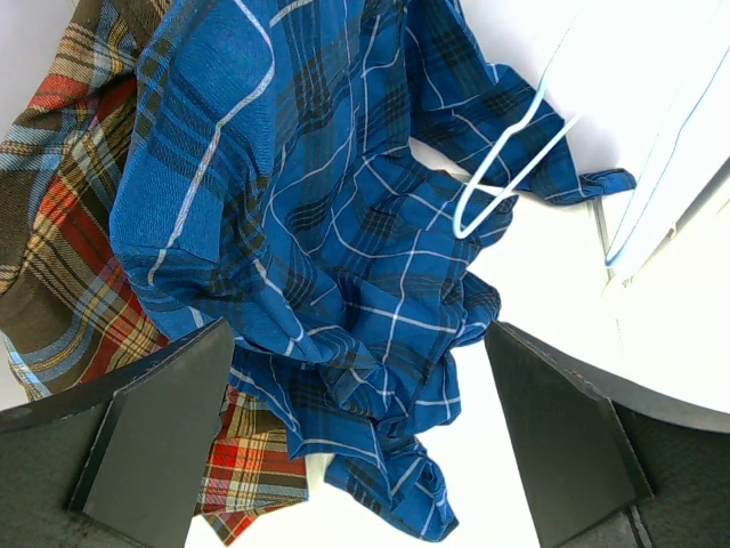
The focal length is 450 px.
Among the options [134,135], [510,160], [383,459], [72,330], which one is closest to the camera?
[134,135]

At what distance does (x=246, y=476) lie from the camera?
380mm

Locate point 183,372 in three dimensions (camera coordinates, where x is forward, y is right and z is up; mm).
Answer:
(108, -45, -23)

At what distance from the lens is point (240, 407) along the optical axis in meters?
0.385

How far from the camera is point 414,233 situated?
0.529 metres

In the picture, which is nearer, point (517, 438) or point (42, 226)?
point (517, 438)

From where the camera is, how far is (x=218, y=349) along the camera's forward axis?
0.437 ft

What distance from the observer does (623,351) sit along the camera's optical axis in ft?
1.676

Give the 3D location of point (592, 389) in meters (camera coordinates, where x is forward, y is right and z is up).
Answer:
(0.087, 0.045, -0.022)

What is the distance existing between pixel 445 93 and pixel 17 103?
16.94 inches

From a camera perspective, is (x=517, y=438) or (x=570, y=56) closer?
(x=517, y=438)

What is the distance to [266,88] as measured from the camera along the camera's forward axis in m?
0.220

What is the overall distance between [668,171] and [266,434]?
632 mm

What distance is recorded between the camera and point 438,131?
0.618 metres

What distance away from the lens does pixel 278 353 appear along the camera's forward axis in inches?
11.58

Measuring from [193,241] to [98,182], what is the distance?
6.7 cm

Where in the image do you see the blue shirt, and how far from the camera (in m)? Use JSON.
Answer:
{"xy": [342, 228], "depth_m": 0.524}

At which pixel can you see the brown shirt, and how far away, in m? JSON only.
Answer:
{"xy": [69, 228], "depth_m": 0.218}

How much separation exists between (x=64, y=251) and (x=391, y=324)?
28.6cm
